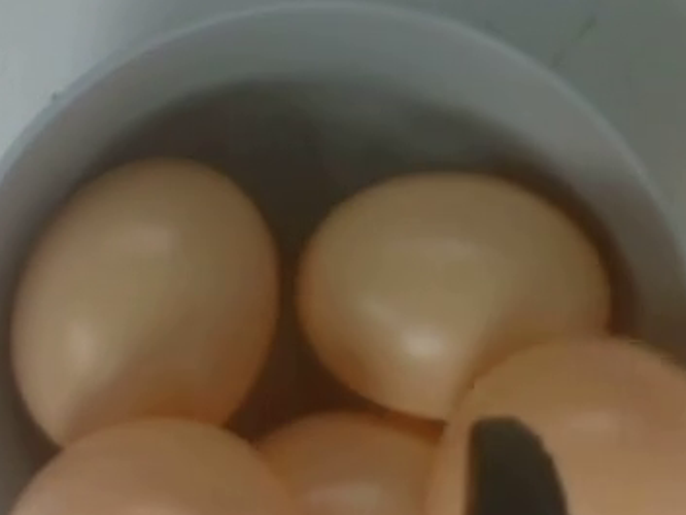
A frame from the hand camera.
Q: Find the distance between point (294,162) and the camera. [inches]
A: 8.9 in
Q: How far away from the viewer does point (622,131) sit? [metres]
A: 0.241 m
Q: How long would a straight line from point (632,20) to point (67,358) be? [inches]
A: 5.1 in
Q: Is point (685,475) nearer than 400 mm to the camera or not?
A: Yes
